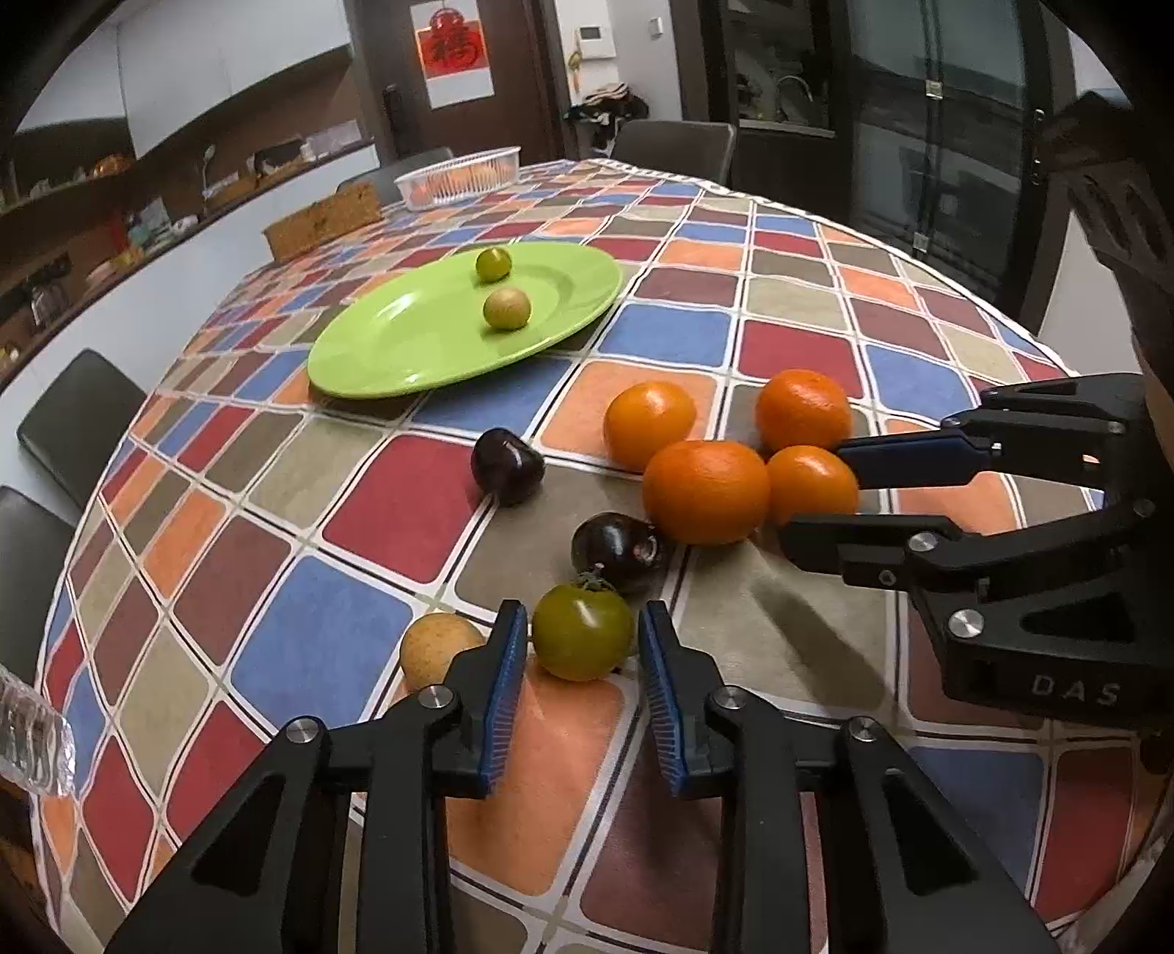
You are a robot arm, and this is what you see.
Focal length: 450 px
If a spotlight crossed the photo starting at the right edge, would it light the wicker box near (348,210) after or before lighting the centre?
after
Swinging the camera to the right, is the wicker box near (348,210) lost from view later or earlier than the middle of the current shot?
earlier
